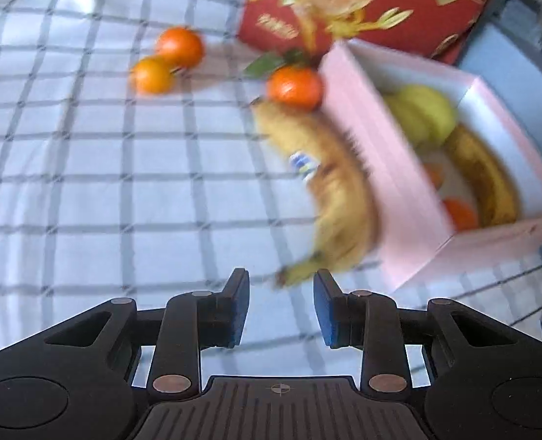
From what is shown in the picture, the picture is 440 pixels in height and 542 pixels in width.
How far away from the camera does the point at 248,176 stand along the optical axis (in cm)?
25.7

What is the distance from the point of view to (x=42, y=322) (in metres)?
0.16

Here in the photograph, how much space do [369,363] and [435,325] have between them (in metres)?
0.02

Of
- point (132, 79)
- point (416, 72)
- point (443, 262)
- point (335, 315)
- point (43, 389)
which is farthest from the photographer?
point (416, 72)

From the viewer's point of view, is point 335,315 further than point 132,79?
No

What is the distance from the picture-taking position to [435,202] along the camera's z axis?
193mm

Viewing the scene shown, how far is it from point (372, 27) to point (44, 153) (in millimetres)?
303

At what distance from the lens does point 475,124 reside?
0.36 m

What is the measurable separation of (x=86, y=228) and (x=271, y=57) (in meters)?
0.21

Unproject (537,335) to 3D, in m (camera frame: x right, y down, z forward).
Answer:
(0.229, 0.107, 0.246)

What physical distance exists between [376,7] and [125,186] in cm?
26.9

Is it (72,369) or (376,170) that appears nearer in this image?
(72,369)

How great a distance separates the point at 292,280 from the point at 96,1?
290 mm

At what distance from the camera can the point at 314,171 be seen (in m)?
0.24

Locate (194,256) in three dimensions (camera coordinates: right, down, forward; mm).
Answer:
(-45, 21, 211)

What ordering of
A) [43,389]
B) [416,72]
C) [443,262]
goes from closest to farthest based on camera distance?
1. [43,389]
2. [443,262]
3. [416,72]

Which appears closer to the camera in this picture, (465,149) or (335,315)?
(335,315)

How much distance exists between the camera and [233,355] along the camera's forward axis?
18.5cm

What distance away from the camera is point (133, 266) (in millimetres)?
196

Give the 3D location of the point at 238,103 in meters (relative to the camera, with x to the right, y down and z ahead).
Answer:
(-0.028, -0.098, 0.299)

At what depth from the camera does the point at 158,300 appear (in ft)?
0.62

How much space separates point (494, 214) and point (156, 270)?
0.28 meters

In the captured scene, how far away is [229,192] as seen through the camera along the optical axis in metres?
0.24
